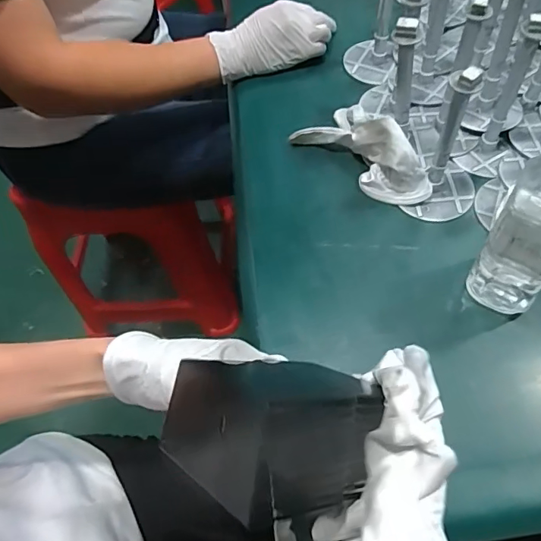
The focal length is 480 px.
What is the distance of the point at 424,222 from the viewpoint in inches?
20.21

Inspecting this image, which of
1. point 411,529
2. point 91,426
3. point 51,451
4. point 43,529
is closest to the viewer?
point 411,529

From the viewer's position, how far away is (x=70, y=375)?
372 millimetres

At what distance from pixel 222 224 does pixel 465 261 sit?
1.03 metres

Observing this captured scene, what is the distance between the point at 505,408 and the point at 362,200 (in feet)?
0.86

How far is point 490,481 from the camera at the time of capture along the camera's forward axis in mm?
379

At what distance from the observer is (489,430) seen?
400 millimetres

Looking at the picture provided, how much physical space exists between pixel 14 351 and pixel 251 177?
31.5 centimetres

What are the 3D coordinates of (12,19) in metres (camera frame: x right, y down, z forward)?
(-0.262, -0.257, 0.515)

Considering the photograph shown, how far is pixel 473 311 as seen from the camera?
451mm

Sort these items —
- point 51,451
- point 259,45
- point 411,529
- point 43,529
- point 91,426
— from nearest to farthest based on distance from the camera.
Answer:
point 411,529, point 43,529, point 51,451, point 91,426, point 259,45

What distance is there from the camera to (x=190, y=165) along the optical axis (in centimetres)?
75.8

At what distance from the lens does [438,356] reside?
43.3 cm

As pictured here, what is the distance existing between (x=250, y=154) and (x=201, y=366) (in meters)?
0.38

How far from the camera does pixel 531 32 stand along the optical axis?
434 millimetres

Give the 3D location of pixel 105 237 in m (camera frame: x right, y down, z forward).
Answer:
(-0.515, -0.103, 1.556)

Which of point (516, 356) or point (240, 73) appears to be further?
point (240, 73)

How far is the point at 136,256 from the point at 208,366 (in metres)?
1.38

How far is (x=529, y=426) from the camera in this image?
1.306 ft

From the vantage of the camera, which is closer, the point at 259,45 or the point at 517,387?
the point at 517,387

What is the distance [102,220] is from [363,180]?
0.54m

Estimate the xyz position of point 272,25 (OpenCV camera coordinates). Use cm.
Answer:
(0.4, -32.4, 63.6)

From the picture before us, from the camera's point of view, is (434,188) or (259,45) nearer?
(434,188)
